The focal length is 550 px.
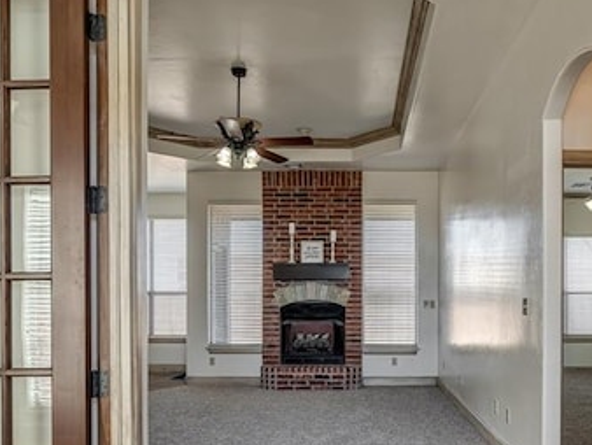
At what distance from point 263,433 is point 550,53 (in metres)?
3.47

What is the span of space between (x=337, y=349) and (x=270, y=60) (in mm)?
3775

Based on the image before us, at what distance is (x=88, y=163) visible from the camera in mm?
2039

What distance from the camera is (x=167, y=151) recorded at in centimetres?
643

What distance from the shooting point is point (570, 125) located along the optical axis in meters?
4.09

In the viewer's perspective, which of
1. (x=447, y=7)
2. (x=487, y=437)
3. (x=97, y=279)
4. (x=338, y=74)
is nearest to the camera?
(x=97, y=279)

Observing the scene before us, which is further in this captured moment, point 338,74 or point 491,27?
point 338,74

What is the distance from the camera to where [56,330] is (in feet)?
6.43

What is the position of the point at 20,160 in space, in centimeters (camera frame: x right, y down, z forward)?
(-98, -21, 215)

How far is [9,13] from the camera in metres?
2.19

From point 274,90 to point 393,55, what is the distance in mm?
1219

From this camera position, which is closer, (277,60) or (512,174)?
(512,174)

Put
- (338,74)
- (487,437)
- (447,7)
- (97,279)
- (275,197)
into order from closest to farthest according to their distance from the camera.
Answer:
(97,279)
(447,7)
(487,437)
(338,74)
(275,197)

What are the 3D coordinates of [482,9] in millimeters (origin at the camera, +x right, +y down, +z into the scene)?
(1068, -1189, 3200)

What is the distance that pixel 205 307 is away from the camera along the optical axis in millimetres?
7252

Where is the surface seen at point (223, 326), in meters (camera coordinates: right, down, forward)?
(-0.93, 1.39, 7.20)

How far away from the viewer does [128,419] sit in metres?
1.92

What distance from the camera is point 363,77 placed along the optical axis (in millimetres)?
4725

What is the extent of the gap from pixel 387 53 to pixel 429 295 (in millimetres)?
3616

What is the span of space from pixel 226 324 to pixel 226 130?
3.44 meters

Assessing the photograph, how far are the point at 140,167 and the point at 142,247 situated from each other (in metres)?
0.29

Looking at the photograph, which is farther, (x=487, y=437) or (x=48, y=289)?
(x=487, y=437)

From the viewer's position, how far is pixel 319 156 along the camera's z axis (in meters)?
6.61
